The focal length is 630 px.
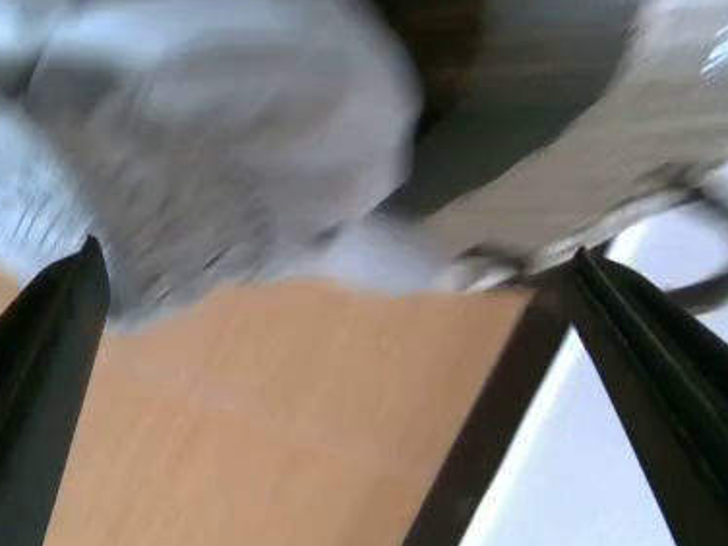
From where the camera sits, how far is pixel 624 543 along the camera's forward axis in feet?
2.47

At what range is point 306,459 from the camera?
31.05 inches

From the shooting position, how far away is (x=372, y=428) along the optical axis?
82.9 centimetres

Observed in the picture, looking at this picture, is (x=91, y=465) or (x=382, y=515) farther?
(x=382, y=515)

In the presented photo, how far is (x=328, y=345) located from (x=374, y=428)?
14.6 centimetres

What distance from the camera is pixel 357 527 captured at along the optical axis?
2.821 feet

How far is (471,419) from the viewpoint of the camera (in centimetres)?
90.1

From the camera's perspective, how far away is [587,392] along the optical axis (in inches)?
33.53

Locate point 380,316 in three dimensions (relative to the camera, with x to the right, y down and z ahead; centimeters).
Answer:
(1.8, 5.6, 79.6)

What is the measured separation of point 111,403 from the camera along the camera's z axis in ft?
2.12

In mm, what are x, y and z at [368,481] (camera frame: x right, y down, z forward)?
(5, 283, 849)

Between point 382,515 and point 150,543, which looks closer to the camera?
point 150,543

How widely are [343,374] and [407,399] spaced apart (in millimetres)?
111

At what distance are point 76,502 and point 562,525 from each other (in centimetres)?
59.1

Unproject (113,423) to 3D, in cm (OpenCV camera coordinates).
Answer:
(-27.2, 16.3, 65.2)

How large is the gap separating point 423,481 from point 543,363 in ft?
0.79

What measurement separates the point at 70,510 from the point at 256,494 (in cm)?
22.1

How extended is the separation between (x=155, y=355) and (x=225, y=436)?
13.7 centimetres

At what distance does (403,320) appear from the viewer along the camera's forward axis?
81.6 cm

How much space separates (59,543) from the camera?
652 millimetres
